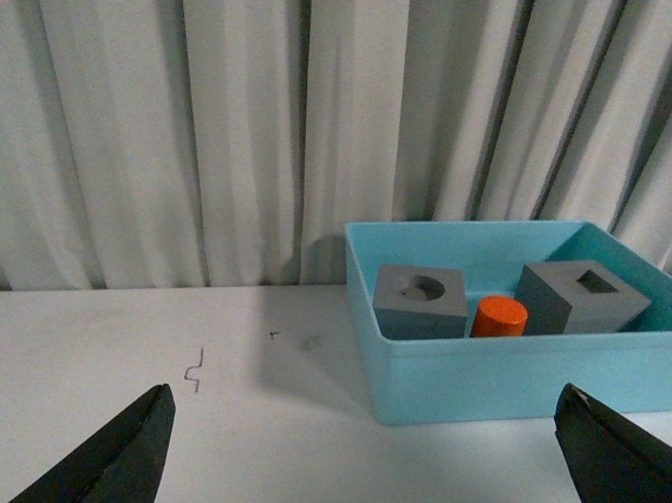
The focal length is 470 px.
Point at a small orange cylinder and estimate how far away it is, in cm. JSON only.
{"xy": [500, 315], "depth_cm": 43.9}
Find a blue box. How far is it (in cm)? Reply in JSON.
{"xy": [437, 380], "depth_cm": 39.1}
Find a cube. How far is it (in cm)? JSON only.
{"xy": [419, 301], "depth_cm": 45.1}
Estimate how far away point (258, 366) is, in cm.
49.9
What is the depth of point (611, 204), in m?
0.609
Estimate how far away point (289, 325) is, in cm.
56.1
